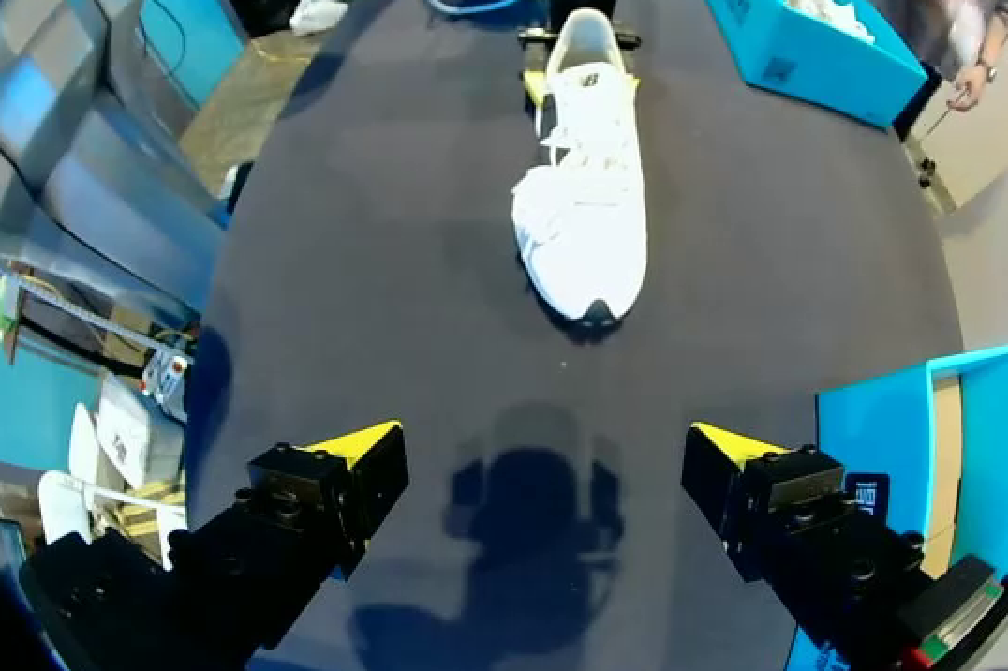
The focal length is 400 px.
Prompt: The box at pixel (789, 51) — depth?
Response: Somewhere near 37.3 cm.

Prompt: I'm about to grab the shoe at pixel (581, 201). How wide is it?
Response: The shoe at pixel (581, 201): about 8.8 cm.

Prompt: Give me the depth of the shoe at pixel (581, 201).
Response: 28.7 cm from the camera.

